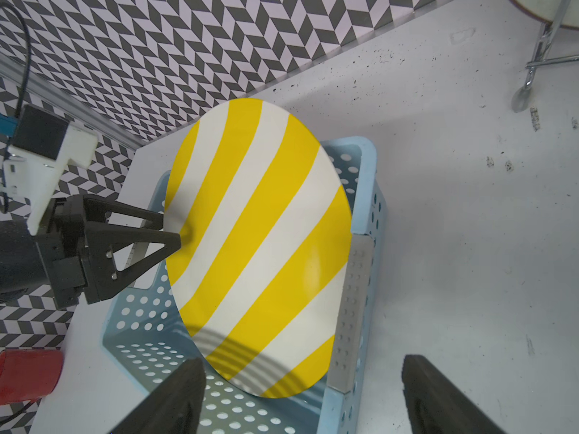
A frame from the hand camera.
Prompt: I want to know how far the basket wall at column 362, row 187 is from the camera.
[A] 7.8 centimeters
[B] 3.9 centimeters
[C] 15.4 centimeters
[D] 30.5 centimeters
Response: C

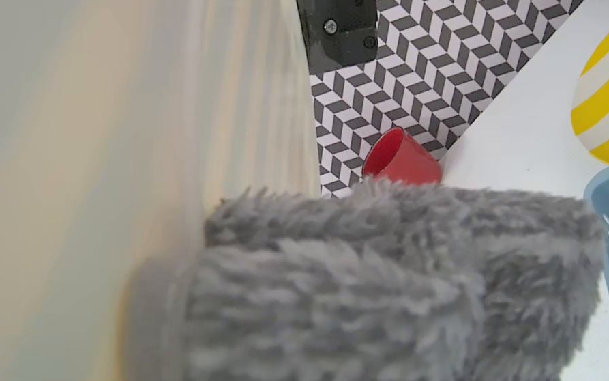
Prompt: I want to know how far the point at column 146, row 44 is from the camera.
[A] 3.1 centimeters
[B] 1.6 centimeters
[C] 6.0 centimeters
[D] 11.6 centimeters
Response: C

